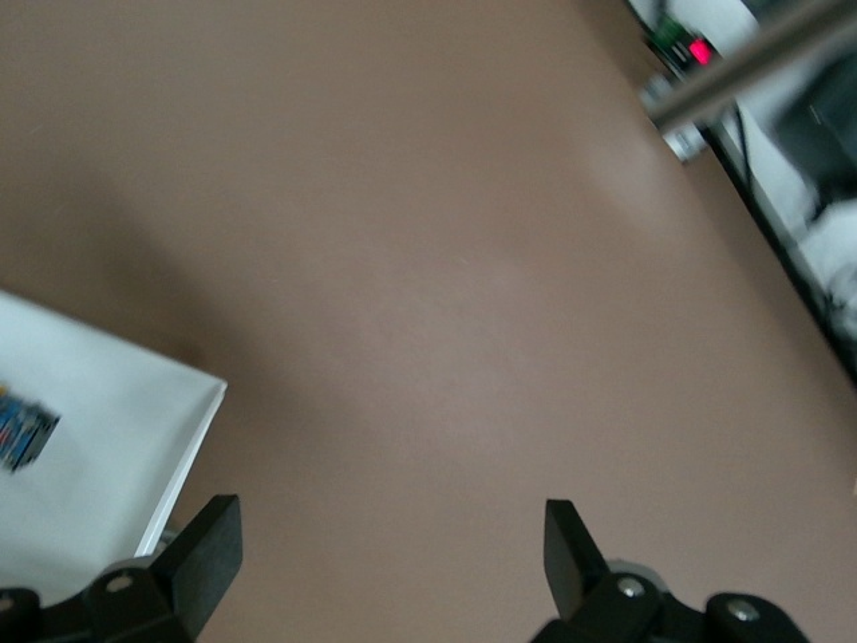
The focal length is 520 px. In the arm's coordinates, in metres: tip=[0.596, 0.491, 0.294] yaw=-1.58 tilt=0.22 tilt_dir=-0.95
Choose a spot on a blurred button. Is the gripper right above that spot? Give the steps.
Blurred button: at (20, 432)
Where the gripper would land: (357, 396)
Error right in the picture ≈ -0.215 m
Error up in the picture ≈ -0.003 m
Picture right, in the arm's axes = (cos(yaw), sin(yaw)) = (cos(-1.58), sin(-1.58)) = (-0.009, -1.000)
Picture up, in the arm's axes = (-sin(yaw), cos(yaw)) = (1.000, -0.009)
Move = error right · picture right + error up · picture up = -0.215 · (-0.009, -1.000) + (-0.003) · (1.000, -0.009) = (-0.001, 0.215) m
Target = tip + move = (0.596, 0.491) + (-0.001, 0.215) = (0.595, 0.706) m
Length of the move = √((-0.001)² + 0.215²) = 0.215 m
Lined up (within 0.02 m)? 0.215 ≥ 0.02, so no
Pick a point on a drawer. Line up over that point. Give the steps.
Drawer: at (94, 456)
Where the gripper would land: (357, 396)
Error right in the picture ≈ -0.181 m
Error up in the picture ≈ -0.024 m
Picture right, in the arm's axes = (cos(yaw), sin(yaw)) = (cos(-1.58), sin(-1.58)) = (-0.009, -1.000)
Picture up, in the arm's axes = (-sin(yaw), cos(yaw)) = (1.000, -0.009)
Move = error right · picture right + error up · picture up = -0.181 · (-0.009, -1.000) + (-0.024) · (1.000, -0.009) = (-0.022, 0.181) m
Target = tip + move = (0.596, 0.491) + (-0.022, 0.181) = (0.574, 0.672) m
Length of the move = √((-0.022)² + 0.181²) = 0.182 m
Lined up before moving (within 0.02 m)? 0.182 ≥ 0.02, so no
